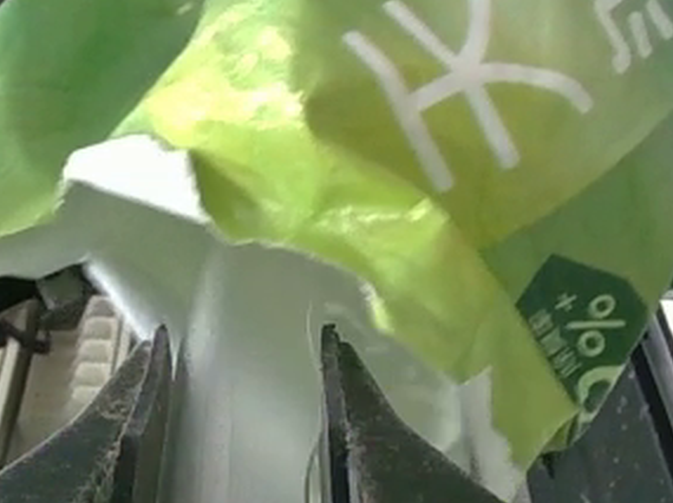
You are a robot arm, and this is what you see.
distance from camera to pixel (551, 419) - 5.5 inches.
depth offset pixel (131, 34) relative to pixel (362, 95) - 2.6 inches.
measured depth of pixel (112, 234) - 6.3 inches.
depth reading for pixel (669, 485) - 13.7 inches.
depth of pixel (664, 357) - 14.2 inches.
